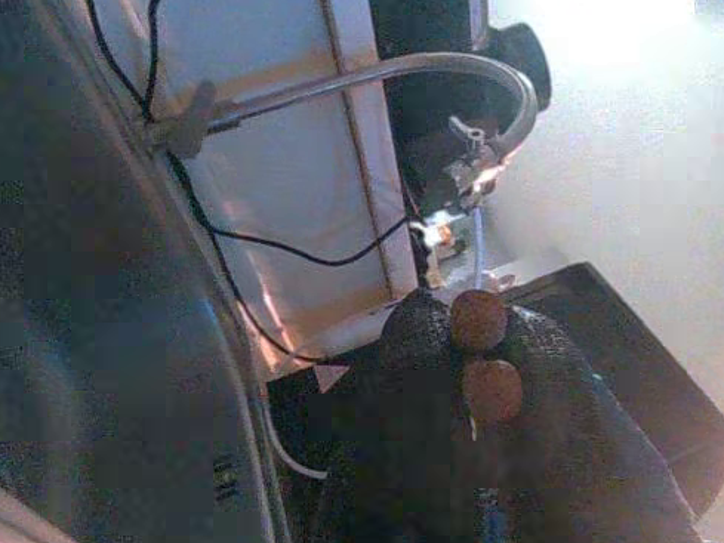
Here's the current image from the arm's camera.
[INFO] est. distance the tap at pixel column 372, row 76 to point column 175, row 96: 17.7 centimeters.
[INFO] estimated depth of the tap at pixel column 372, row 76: 52.1 centimeters.
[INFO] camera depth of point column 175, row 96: 54.6 centimeters.
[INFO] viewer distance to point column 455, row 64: 50.3 centimeters.
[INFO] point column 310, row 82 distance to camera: 52.0 centimeters.
